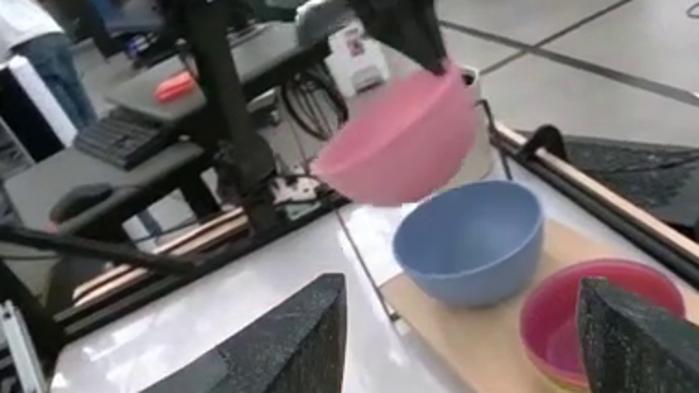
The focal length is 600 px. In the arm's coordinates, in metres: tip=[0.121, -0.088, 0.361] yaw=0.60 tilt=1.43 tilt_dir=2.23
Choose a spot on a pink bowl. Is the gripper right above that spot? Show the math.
Pink bowl: at (395, 152)
Where the gripper would land: below the picture
Offset right in the picture: about -0.065 m
Offset up in the picture: about 0.330 m
Picture right, in the arm's axes = (cos(yaw), sin(yaw)) = (cos(0.60), sin(0.60)) = (0.825, 0.565)
Picture up, in the arm's axes = (-sin(yaw), cos(yaw)) = (-0.565, 0.825)
Move = offset right * picture right + offset up * picture up = -0.065 * (0.825, 0.565) + 0.330 * (-0.565, 0.825) = (-0.240, 0.236) m
New position = tip + move = (0.121, -0.088) + (-0.240, 0.236) = (-0.119, 0.148) m
Distance to move = sqrt((-0.240)^2 + 0.236^2) = 0.337 m
Lined up (within 0.02 m)? 0.337 >= 0.02, so no
